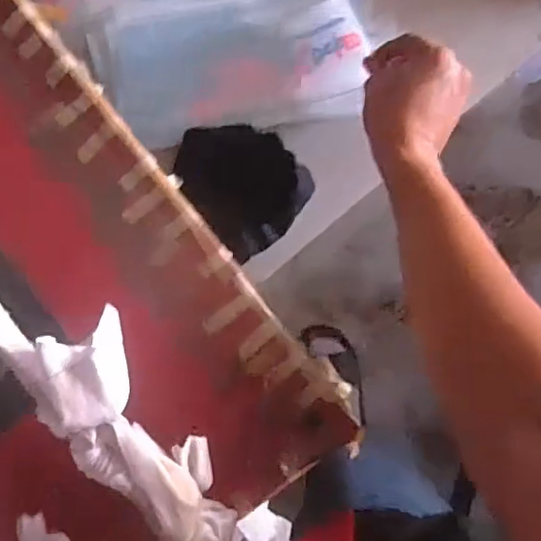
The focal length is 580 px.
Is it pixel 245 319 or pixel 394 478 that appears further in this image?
pixel 394 478

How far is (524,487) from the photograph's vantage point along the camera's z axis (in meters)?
0.331

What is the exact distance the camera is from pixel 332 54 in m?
0.581

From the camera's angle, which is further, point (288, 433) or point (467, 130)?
point (467, 130)

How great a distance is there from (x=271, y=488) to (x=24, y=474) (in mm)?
187

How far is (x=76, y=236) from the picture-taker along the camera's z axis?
43.3 centimetres

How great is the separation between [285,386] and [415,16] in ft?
1.298

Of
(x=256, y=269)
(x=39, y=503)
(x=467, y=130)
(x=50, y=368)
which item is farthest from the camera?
(x=467, y=130)

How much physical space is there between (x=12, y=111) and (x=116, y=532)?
340 mm

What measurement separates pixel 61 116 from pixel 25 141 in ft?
0.115

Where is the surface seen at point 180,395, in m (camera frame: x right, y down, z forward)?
(-0.071, 0.097, 0.443)

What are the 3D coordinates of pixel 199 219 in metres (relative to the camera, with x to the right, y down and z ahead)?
(-0.055, -0.038, 0.440)

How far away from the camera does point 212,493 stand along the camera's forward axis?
1.451 feet

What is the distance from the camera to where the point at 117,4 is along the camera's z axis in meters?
0.574

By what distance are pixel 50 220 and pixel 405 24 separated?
1.336 ft

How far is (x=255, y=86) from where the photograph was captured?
602 mm

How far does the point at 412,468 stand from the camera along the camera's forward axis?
64.4 cm

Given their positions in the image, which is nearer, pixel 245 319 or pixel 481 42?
pixel 245 319

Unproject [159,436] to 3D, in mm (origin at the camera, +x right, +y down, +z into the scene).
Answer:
(-86, 129, 440)

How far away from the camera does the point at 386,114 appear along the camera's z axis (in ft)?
1.634

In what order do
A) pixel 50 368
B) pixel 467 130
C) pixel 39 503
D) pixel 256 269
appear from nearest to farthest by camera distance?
pixel 50 368
pixel 39 503
pixel 256 269
pixel 467 130

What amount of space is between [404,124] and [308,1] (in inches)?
7.25

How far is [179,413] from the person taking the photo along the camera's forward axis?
1.455 feet
